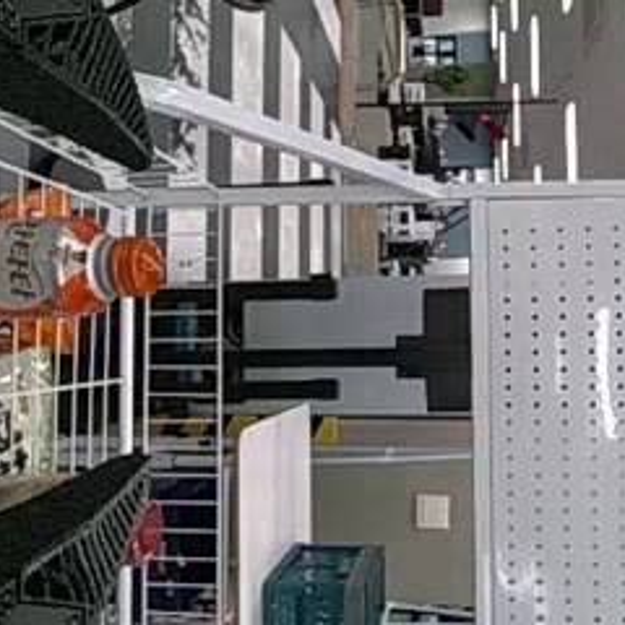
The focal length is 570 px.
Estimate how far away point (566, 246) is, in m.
0.517
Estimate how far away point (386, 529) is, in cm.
214.4
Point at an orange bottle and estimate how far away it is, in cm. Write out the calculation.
Pixel: (11, 266)
Endpoints: (44, 220), (44, 316)
Span in the image = 316 - 220 = 96 px
True span: about 5.8 cm
Depth = focal length * true span / span in the image = 570 * 5.8 / 96 = 34.4 cm
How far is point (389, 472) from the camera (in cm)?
215.7
